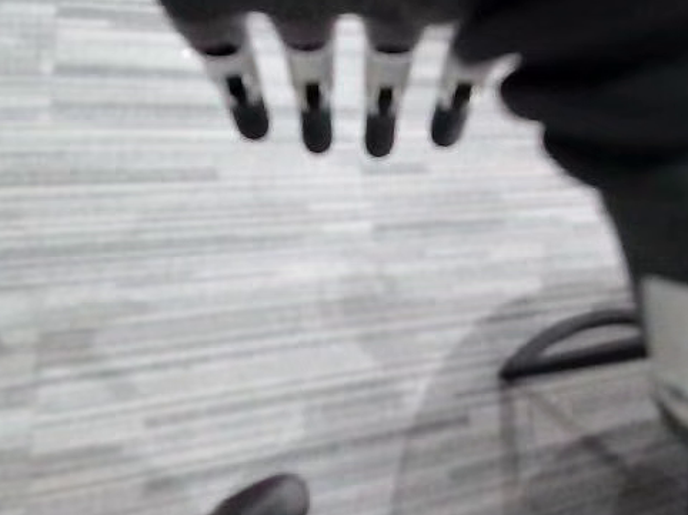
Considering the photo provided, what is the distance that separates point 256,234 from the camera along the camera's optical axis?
61.6cm

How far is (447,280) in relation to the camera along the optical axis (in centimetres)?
65.9

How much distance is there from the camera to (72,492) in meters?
0.46

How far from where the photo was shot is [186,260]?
1.906 feet

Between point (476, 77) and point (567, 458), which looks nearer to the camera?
point (476, 77)

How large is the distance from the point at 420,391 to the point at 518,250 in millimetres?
303

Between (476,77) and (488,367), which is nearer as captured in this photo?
(476,77)

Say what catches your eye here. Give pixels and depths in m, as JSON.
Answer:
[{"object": "grey striped floor", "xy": [102, 321], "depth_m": 0.530}]

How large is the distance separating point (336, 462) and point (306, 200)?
362 millimetres

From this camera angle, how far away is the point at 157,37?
714 mm

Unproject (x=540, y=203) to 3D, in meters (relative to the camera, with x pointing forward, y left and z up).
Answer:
(0.778, -0.359, 0.100)

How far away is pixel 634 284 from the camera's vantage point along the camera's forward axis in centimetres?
6.9

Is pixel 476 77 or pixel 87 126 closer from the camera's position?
pixel 476 77

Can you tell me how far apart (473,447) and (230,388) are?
0.32 m

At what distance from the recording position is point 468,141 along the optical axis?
2.619 ft

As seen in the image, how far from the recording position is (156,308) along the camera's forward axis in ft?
1.80

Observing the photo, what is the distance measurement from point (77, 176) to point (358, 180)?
1.304 ft

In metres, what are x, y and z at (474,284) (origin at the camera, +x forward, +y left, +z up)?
(0.667, -0.204, -0.042)
